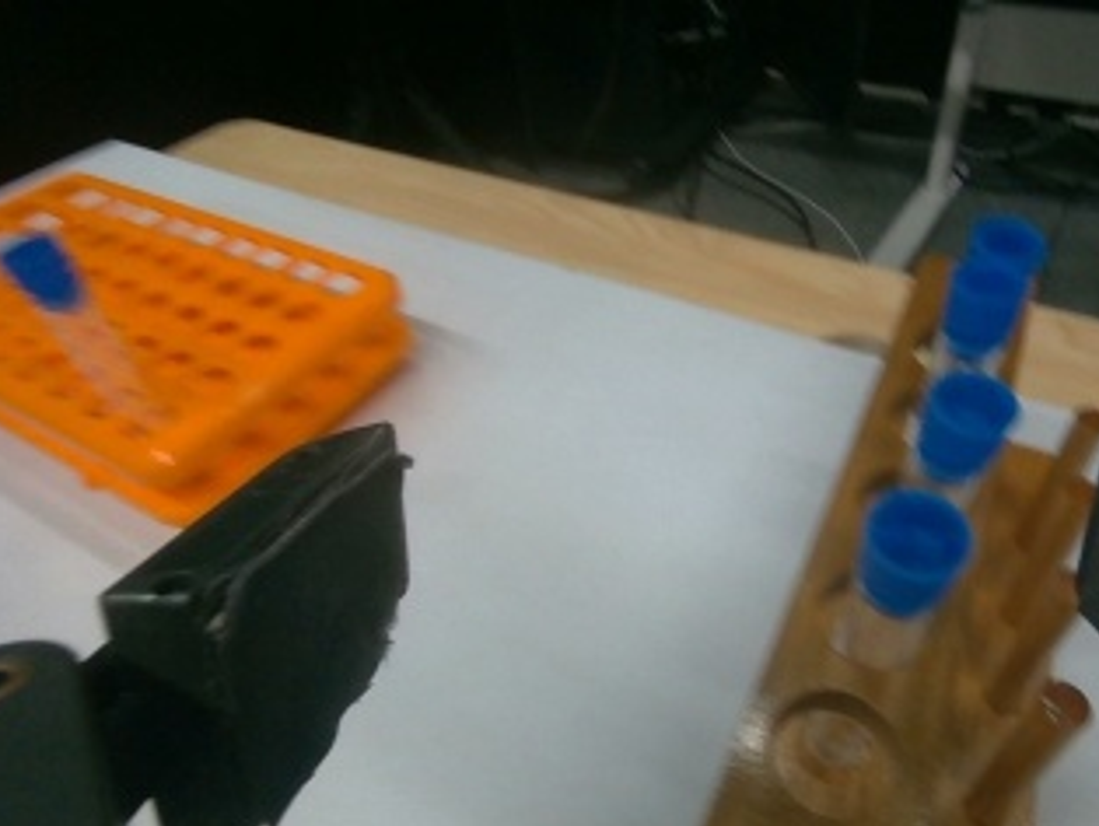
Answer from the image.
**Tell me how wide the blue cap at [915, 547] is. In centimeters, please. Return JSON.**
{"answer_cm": 1.5}

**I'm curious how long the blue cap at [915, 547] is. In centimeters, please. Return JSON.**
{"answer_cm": 2.2}

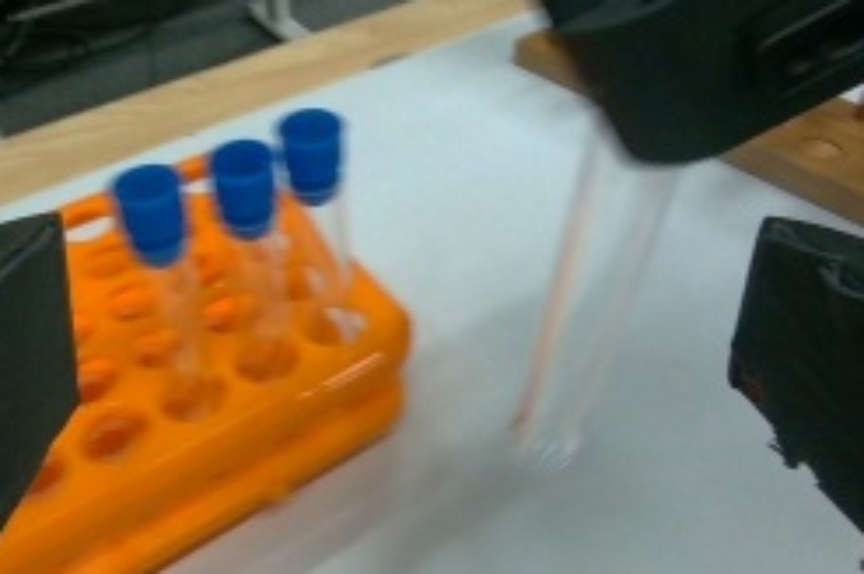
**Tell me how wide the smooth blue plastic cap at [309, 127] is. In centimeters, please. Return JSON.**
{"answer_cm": 1.3}

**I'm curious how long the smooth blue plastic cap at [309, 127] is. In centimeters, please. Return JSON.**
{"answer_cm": 2.3}

